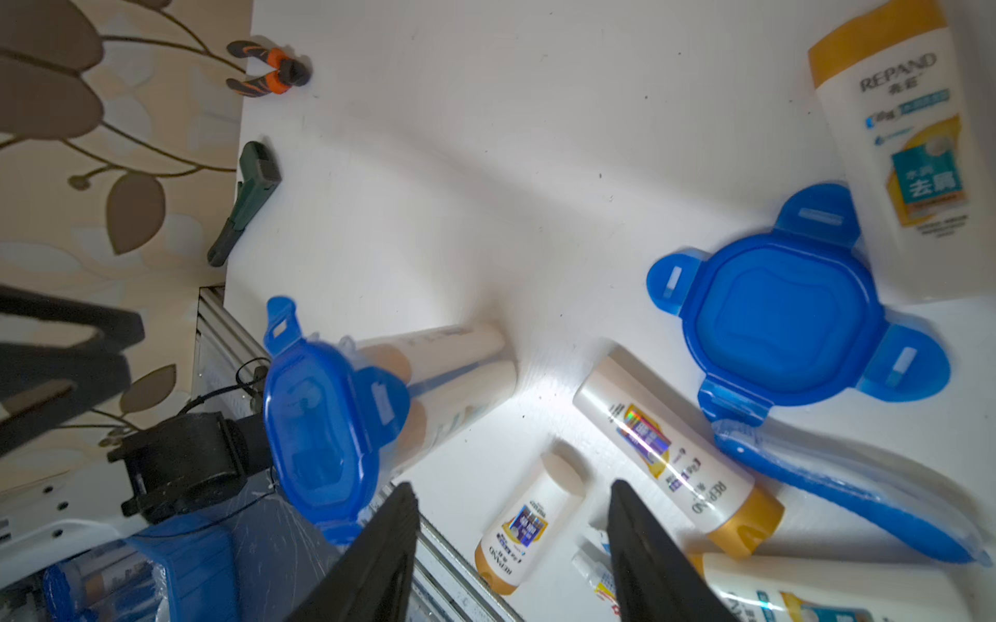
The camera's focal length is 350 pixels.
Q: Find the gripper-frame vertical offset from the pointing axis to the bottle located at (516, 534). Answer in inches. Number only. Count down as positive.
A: 7
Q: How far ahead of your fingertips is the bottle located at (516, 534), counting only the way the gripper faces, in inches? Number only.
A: 4
